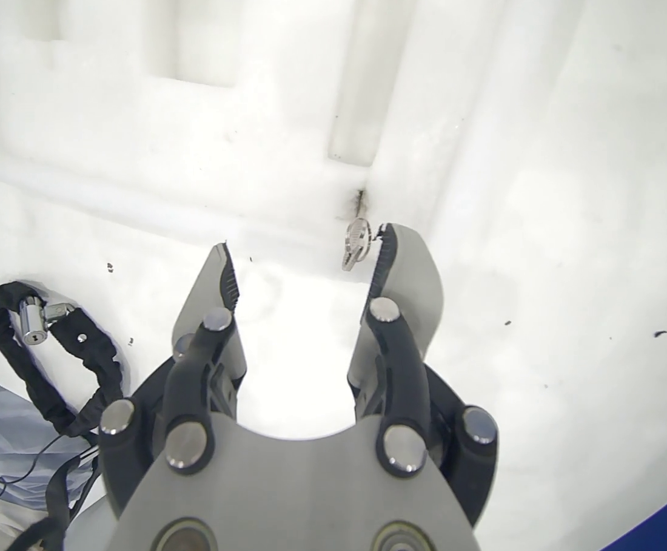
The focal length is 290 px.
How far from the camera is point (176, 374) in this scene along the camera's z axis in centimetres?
7.4

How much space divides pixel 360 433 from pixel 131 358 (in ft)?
1.010

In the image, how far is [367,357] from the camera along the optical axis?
8.5 cm

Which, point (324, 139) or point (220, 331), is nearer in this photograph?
point (220, 331)

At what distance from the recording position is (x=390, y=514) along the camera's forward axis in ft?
0.183

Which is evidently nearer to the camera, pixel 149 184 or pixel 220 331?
pixel 220 331

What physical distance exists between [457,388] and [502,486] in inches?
5.16

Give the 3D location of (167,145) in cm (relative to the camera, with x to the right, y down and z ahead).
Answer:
(-8.9, -6.9, 14.0)

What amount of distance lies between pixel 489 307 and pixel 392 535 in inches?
6.67

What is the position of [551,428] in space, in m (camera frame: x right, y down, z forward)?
(0.168, 0.118, 0.235)

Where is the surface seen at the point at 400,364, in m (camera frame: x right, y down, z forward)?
(0.017, 0.023, 0.078)

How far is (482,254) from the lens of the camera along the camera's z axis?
0.179 meters

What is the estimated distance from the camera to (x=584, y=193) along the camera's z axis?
0.154 metres

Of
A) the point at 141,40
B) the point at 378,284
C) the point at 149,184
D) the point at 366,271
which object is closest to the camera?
the point at 378,284

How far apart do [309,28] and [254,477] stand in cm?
15.4

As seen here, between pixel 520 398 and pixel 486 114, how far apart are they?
0.206m

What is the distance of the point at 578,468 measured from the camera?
251 millimetres

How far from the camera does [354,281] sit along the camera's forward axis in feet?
0.658

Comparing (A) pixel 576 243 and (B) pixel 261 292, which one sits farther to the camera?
(B) pixel 261 292

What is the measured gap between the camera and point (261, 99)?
126mm

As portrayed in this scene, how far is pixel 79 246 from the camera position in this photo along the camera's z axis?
0.225 m

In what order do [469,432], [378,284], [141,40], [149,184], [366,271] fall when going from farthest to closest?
[366,271] > [149,184] > [141,40] > [378,284] > [469,432]

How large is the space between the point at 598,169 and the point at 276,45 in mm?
172
